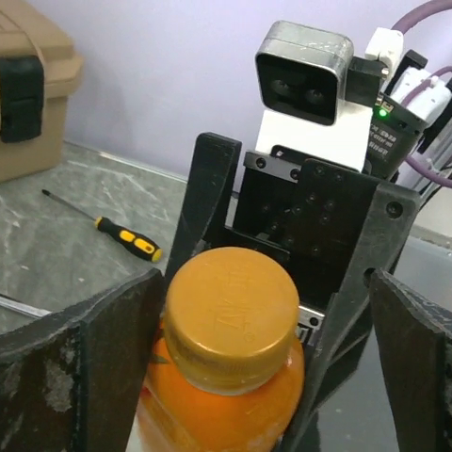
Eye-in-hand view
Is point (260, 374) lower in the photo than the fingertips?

yes

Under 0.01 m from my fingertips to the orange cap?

no

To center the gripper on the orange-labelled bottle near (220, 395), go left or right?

left

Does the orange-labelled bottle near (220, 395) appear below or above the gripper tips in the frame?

below

